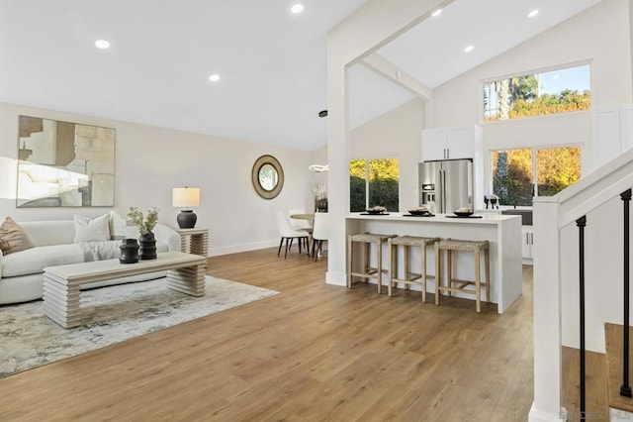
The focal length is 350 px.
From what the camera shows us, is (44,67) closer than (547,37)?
Yes

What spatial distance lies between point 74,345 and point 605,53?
26.4ft

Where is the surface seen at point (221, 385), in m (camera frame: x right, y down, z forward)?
(-0.56, 1.02, 2.05)

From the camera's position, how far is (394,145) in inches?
304

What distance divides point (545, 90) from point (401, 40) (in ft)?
10.1

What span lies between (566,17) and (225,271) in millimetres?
6999

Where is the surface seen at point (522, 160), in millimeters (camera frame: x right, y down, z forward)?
(3736, -905, 6340)

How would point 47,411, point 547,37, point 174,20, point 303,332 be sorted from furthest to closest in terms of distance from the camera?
point 547,37 → point 174,20 → point 303,332 → point 47,411

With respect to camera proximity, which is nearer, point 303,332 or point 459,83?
point 303,332

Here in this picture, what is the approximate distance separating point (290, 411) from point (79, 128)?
5.21 metres

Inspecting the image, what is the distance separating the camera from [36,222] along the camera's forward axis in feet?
15.0

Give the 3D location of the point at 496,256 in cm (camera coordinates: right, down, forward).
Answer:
(189, 47, 368)

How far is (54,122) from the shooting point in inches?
193

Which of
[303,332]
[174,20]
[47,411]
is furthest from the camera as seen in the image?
[174,20]

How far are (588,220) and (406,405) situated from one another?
1628 mm

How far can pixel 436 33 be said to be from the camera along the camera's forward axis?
518 centimetres

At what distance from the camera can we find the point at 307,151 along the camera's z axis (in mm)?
9016

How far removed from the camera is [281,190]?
8336mm

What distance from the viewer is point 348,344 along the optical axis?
2635mm

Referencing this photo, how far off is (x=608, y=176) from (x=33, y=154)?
601 cm

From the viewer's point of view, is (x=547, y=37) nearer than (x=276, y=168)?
Yes

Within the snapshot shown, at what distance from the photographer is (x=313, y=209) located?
9.22 m

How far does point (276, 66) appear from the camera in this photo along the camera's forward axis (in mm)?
5145
